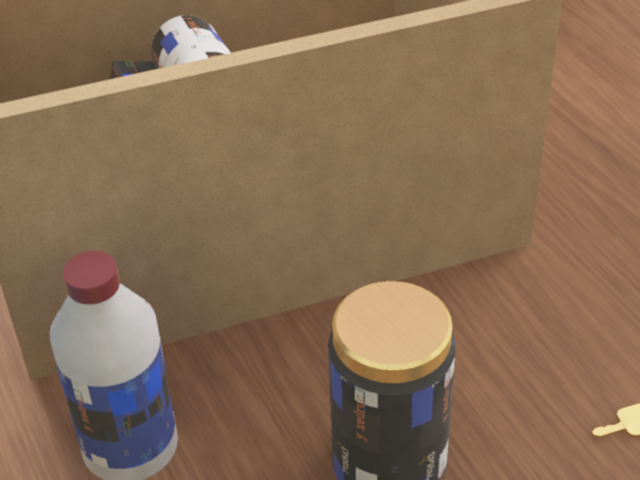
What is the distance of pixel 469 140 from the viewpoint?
31.72 inches

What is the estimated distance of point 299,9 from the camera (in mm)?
990

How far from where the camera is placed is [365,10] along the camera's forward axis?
101.3 centimetres

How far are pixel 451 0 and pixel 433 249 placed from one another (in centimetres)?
19.0

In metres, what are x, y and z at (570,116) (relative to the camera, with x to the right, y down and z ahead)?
(0.213, -0.105, 1.012)

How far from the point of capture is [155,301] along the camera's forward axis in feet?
2.647

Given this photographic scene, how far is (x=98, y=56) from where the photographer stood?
37.61 inches

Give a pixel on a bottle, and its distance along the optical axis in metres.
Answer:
(113, 372), 0.681 metres

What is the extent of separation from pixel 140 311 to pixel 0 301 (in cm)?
22.4

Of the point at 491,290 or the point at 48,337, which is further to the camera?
the point at 491,290

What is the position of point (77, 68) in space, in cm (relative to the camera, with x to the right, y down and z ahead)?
(-19.5, -13.8, 95.6)

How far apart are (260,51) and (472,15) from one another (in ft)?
0.443

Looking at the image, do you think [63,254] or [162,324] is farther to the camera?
[162,324]

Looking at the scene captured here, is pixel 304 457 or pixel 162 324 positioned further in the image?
pixel 162 324

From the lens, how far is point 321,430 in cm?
77.9

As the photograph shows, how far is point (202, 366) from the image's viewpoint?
0.822 m

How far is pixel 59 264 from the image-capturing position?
2.483 ft

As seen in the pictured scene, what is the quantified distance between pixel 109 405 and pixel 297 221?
0.186m
